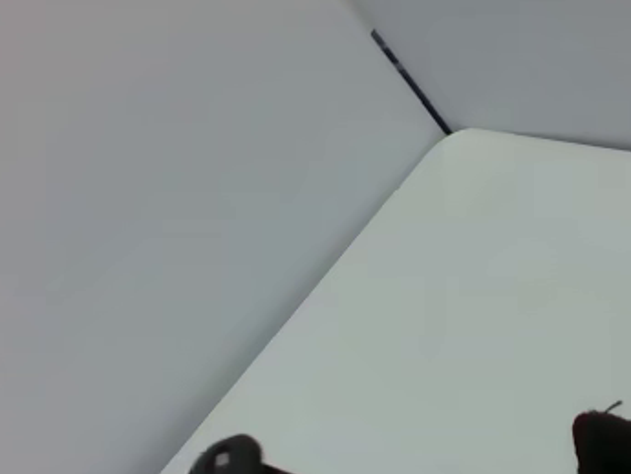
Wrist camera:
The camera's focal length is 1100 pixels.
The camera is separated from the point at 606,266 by 528 millimetres.
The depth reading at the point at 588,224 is 563 millimetres.
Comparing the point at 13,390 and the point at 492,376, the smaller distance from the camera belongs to the point at 492,376.
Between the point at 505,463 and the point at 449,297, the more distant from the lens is the point at 449,297.
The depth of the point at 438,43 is 660 millimetres.
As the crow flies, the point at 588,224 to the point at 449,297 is 87 millimetres.
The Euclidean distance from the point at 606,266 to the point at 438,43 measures 197 millimetres.
